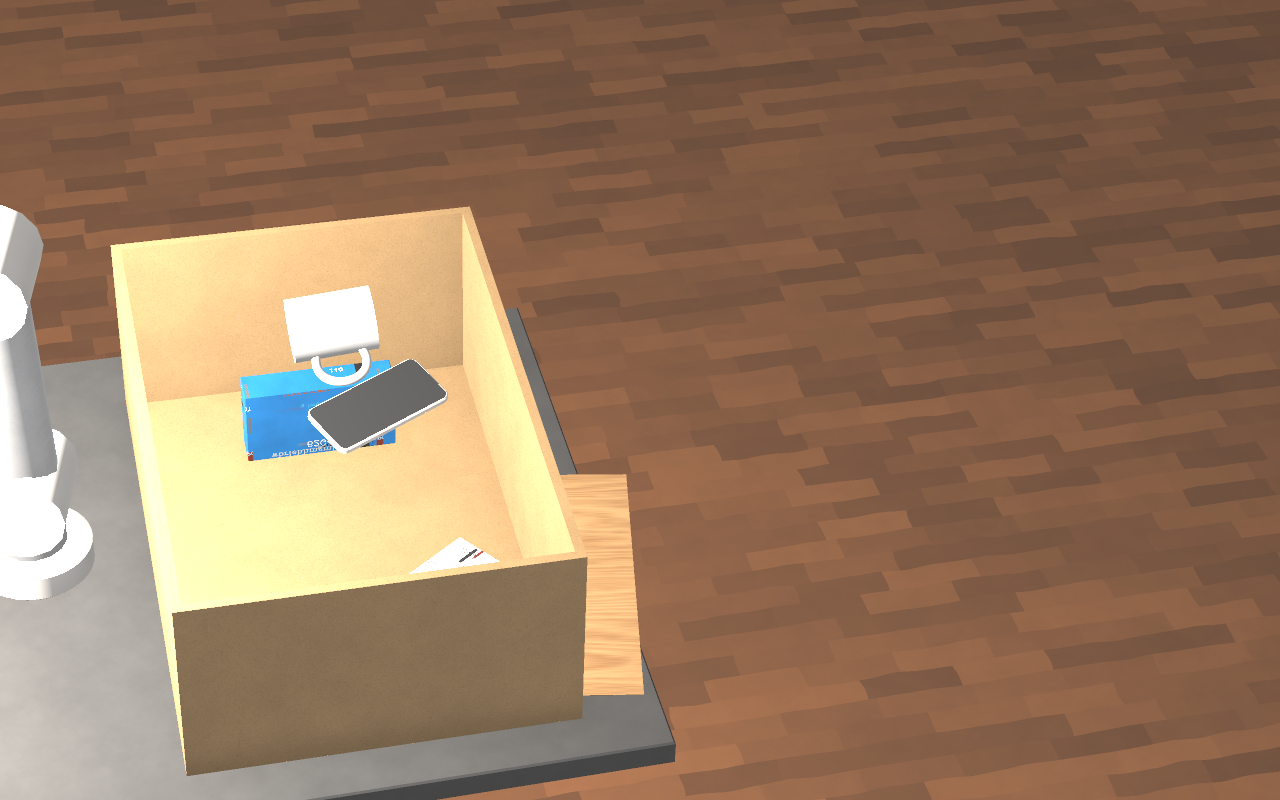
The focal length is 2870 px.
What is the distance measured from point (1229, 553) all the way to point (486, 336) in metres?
1.456

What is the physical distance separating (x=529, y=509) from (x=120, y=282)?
0.511m

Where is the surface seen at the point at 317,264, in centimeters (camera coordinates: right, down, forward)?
(-36.1, -15.2, 321.5)

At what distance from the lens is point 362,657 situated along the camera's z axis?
9.149 ft

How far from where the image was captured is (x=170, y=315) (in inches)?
126.41

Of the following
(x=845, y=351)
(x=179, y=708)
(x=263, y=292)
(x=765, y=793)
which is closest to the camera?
(x=179, y=708)

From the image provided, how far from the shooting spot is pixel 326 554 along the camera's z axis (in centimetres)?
308.9

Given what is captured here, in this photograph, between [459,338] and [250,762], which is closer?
[250,762]

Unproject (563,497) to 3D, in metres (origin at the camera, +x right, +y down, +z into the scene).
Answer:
(-0.076, 0.097, 2.844)

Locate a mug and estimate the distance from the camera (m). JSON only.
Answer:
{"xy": [333, 329], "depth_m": 3.147}

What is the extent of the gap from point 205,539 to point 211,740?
0.347 metres

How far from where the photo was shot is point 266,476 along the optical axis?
318.5 centimetres

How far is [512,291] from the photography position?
15.038 feet

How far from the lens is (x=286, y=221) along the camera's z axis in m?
4.711

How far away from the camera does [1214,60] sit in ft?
17.077

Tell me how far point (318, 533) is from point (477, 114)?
1.973 meters

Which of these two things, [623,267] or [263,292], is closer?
[263,292]

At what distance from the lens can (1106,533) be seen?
13.704ft
